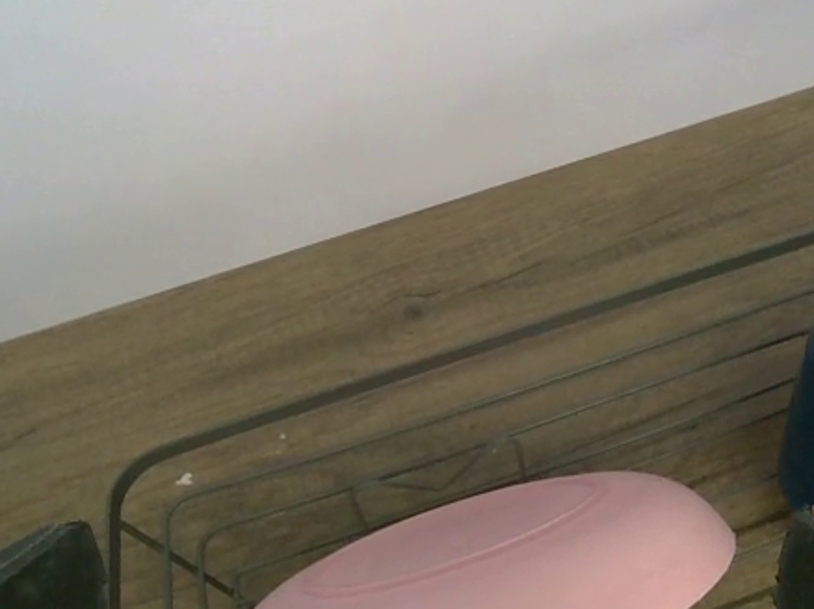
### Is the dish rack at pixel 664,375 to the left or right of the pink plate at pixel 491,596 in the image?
Right

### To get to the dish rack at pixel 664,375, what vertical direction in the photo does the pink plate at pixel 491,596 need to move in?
Up

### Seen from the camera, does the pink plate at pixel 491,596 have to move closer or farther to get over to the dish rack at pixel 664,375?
Farther

